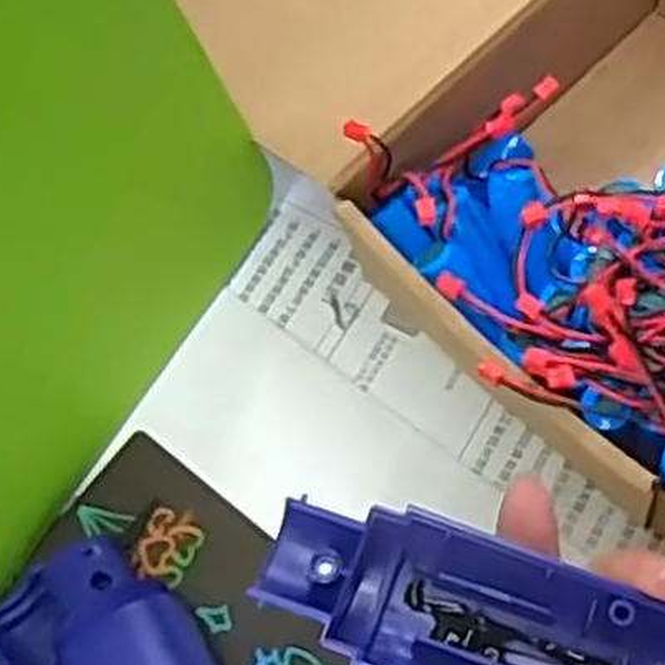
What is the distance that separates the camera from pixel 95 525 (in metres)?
0.351

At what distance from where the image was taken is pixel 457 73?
33.6cm

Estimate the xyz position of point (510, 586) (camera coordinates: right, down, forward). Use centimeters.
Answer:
(4.4, 6.3, 26.4)

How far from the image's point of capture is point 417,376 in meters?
0.353

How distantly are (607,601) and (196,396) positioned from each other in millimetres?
160

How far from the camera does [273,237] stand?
15.01 inches

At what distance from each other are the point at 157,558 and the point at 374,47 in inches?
6.99

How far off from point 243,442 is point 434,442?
0.062 meters

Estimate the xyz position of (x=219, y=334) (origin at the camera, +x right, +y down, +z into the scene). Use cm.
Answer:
(-3.7, 0.1, 37.0)

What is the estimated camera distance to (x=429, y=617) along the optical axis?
27.2 centimetres

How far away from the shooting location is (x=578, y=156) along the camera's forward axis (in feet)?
1.207

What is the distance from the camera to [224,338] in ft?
1.211

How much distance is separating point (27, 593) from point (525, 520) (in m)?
0.156

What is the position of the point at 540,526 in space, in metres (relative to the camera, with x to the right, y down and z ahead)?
(0.054, 0.050, 0.272)

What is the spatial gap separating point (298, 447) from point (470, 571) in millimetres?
100

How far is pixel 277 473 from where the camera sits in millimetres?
349

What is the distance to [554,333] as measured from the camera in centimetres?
28.8

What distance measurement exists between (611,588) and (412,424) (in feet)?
0.347
